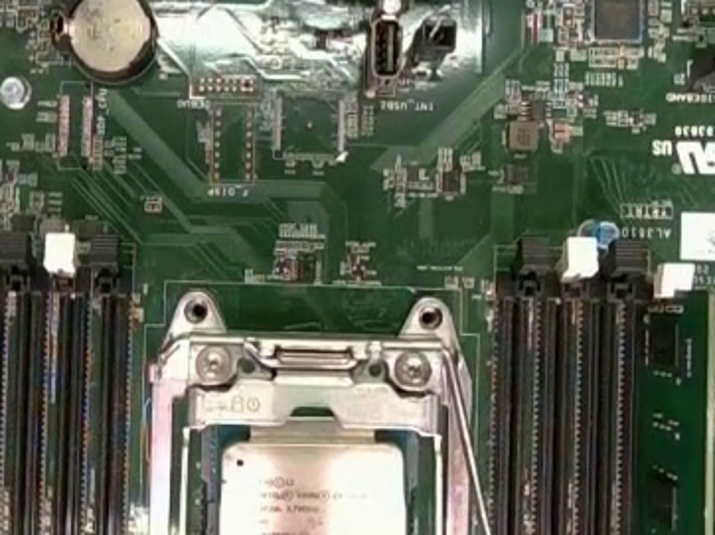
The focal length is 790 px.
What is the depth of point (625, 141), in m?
0.188
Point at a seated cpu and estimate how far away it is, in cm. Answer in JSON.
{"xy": [313, 506], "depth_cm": 17.8}
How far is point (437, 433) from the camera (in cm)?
18.0
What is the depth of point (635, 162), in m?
0.187
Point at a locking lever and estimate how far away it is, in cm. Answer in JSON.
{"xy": [475, 486], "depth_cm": 18.2}
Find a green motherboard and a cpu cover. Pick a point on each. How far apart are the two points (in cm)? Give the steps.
Green motherboard: at (273, 170), depth ≈ 18.9 cm
Cpu cover: at (172, 466), depth ≈ 18.6 cm
Gap across the image ≈ 7.5 cm
Depth gap = 18.9 - 18.6 = 0.3 cm
Distance = √(gap across the image² + depth gap²) = √(7.5² + 0.3²) = 7.5 cm
